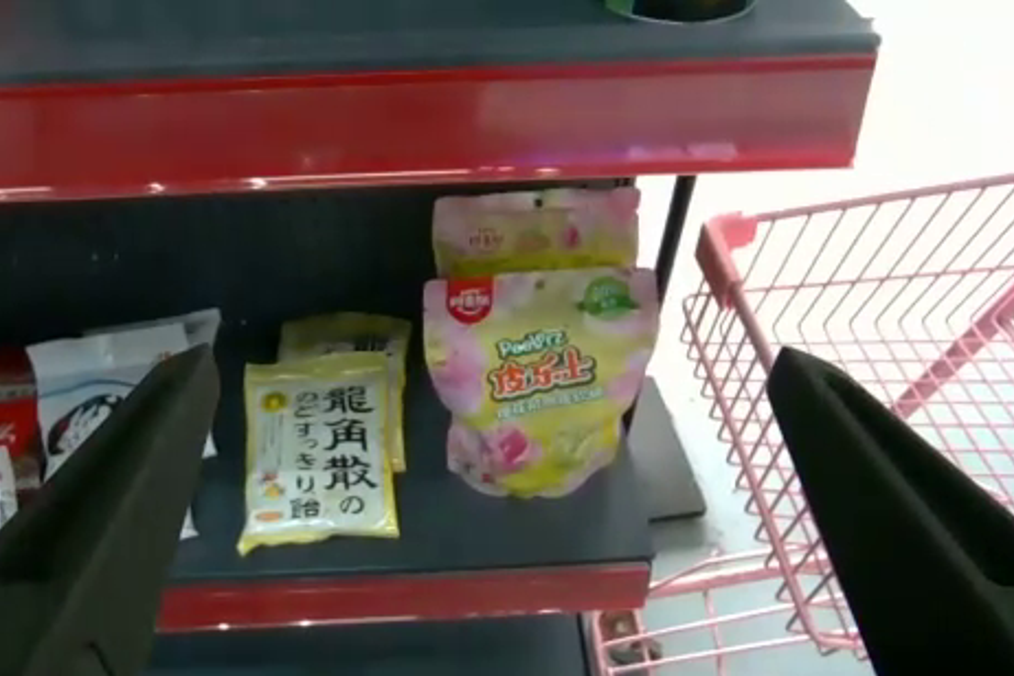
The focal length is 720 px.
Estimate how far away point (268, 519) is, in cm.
59.0
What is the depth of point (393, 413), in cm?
65.6
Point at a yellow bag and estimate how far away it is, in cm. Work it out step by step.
Position in the image: (321, 448)
Edge pixels: (250, 456), (386, 448)
Size in the image = √((386 - 250)² + (456 - 448)²) = 136 px
Physical size ≈ 11.7 cm
Depth = focal length × physical size / size in the image = 720 × 11.7 / 136 = 61.9 cm
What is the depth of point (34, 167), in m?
0.265
